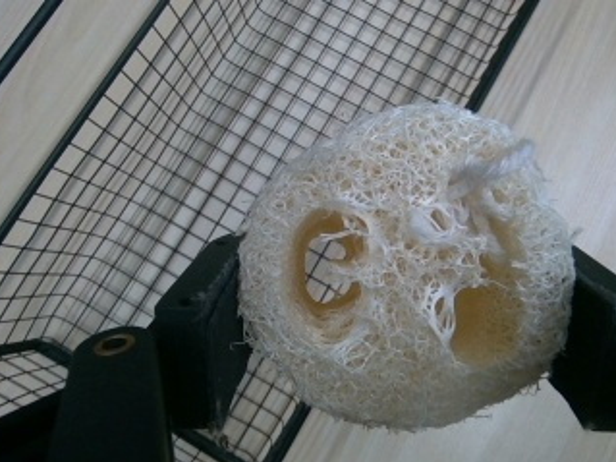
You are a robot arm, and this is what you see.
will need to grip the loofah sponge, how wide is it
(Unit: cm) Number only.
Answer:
6.2
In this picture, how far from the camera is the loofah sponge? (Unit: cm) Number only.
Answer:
7.5
